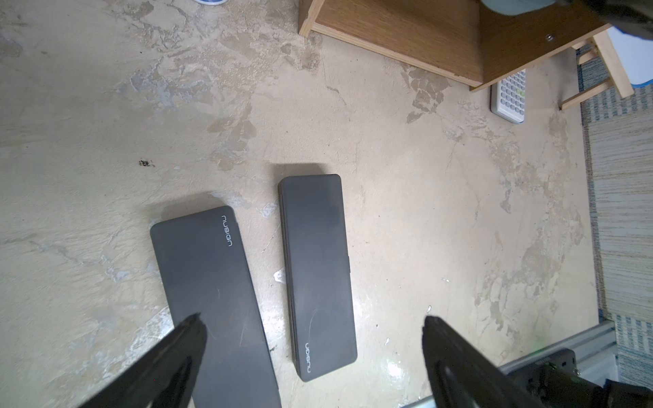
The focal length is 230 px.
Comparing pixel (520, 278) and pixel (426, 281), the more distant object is pixel (520, 278).
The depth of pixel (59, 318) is 7 in.
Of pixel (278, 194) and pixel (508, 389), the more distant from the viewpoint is pixel (278, 194).
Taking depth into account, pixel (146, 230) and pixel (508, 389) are 10 in apart.
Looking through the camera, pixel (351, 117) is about 12 in away.
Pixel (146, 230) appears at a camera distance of 8 in.
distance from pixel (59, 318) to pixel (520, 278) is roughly 24 in
